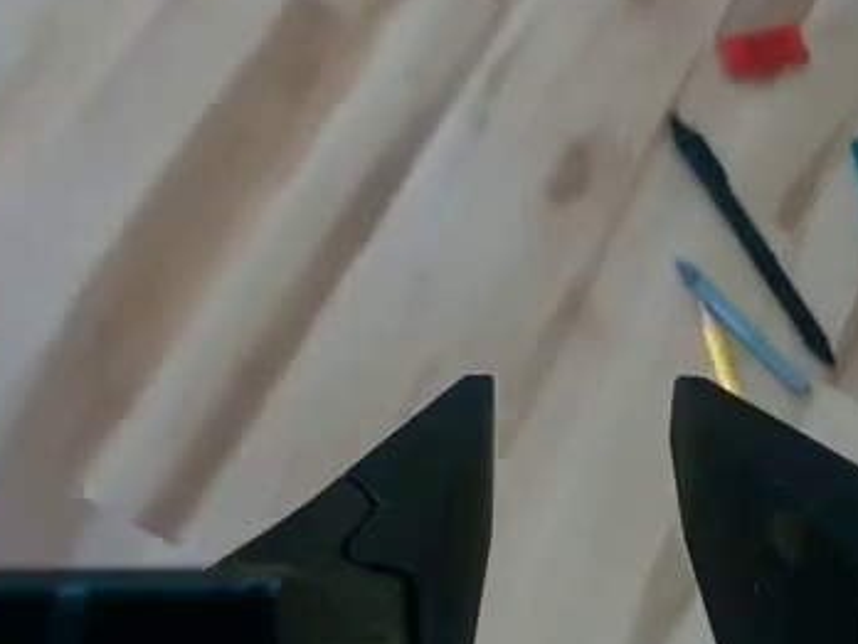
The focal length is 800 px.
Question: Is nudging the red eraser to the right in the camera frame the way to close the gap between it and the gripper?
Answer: No

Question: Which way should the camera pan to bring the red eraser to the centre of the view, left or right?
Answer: Right

